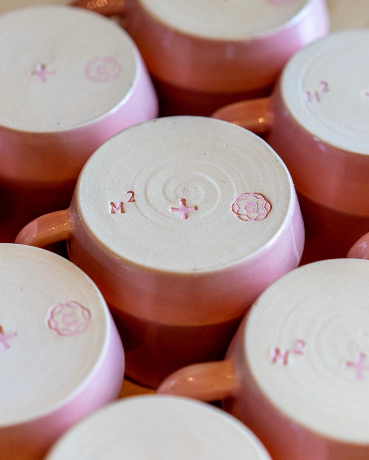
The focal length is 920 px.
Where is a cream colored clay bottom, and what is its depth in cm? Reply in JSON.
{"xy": [185, 195], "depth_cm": 35.5}
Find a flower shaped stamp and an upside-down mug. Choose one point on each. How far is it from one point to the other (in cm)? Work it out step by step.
Flower shaped stamp: pixel (68, 318), depth ≈ 32.4 cm
Upside-down mug: pixel (179, 236), depth ≈ 34.1 cm
Difference across the image ≈ 4.9 cm
Depth difference = 34.1 − 32.4 = 1.7 cm
Straight-line distance = √(difference across the image² + depth difference²) = √(4.9² + 1.7²) = 5.2 cm
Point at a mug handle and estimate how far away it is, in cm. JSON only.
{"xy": [203, 382], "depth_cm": 31.5}
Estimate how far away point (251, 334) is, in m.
0.32
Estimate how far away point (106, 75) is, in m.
0.40
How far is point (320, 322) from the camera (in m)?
0.32
